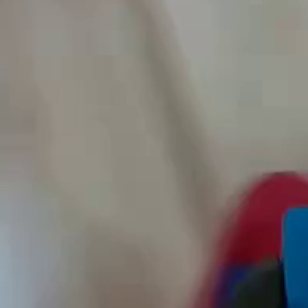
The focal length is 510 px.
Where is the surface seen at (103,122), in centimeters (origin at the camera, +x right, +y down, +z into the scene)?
(-2.0, -1.3, 23.4)

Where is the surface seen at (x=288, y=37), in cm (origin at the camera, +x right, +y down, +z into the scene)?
(6.6, -5.8, 24.8)

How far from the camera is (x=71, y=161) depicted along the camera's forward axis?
0.756 feet

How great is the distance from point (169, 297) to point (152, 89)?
9.3 cm

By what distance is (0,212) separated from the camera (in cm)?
22.5

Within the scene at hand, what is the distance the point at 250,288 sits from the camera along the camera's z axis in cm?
8.4

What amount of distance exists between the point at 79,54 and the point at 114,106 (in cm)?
2.7

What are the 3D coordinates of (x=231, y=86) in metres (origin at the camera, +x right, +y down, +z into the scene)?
(0.037, -0.032, 0.241)

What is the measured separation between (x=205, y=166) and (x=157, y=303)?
0.064 m

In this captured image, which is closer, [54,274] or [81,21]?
[54,274]

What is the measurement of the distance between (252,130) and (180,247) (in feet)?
0.208

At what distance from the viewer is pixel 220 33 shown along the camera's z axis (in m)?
0.246

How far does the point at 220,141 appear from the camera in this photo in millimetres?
236

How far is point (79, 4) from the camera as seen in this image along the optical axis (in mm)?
243

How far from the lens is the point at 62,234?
0.225 metres

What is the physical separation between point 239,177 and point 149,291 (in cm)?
6.5

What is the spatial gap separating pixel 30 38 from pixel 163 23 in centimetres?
5.7

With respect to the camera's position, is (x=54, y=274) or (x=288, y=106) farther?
(x=288, y=106)

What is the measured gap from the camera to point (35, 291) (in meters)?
0.220

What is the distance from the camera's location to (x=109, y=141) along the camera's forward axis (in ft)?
0.765
